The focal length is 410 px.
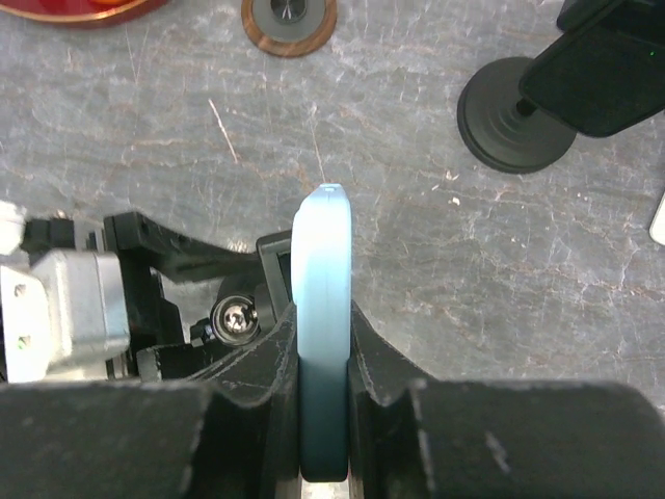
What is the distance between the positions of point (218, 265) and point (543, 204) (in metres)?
0.30

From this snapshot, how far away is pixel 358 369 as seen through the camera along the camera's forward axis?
85 millimetres

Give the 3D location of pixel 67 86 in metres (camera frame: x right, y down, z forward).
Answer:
(-0.258, -0.160, 0.394)

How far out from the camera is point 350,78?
0.39 meters

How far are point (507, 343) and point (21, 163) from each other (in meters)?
0.49

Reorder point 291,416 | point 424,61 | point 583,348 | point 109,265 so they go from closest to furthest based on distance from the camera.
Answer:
point 291,416 → point 109,265 → point 583,348 → point 424,61

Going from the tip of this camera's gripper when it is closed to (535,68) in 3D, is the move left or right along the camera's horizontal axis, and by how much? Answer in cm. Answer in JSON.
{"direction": "right", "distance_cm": 12.7}

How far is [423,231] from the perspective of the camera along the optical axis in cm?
37.8

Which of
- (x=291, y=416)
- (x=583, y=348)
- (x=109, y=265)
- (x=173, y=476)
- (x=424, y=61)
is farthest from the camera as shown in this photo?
(x=424, y=61)

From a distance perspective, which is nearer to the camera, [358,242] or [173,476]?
[173,476]

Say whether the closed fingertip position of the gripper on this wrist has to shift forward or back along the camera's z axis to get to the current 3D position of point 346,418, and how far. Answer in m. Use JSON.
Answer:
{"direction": "back", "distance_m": 0.058}

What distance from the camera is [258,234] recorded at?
37.9cm

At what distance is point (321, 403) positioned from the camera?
0.09 m

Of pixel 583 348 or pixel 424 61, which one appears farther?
pixel 424 61

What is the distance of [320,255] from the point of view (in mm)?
91

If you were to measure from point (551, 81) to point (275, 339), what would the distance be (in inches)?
9.56

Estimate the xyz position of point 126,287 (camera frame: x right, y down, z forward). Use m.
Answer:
(-0.105, 0.019, 0.207)

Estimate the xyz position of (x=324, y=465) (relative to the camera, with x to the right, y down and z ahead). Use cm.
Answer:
(-0.1, 4.8, 9.0)

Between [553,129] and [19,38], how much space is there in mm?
523

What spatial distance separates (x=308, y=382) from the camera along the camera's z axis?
0.299 ft

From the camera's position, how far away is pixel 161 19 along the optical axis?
39.9 centimetres

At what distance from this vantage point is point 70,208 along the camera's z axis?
1.254ft

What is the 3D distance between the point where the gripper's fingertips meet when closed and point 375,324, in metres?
0.23

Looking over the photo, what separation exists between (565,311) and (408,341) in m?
0.15

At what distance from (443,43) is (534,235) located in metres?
0.21

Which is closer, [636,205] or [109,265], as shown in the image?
[109,265]

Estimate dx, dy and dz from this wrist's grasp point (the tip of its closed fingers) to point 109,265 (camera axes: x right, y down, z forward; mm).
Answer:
(-86, -15, 12)
